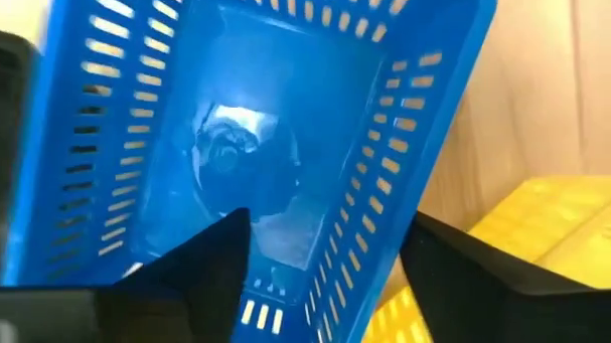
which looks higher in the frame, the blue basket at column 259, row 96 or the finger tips the blue basket at column 259, row 96
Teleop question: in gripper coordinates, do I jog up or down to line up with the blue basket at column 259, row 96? up
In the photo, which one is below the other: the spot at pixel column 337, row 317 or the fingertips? the spot at pixel column 337, row 317
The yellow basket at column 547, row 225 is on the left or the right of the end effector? right
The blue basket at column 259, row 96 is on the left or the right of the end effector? left
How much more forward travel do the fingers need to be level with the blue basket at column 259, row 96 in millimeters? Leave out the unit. 49
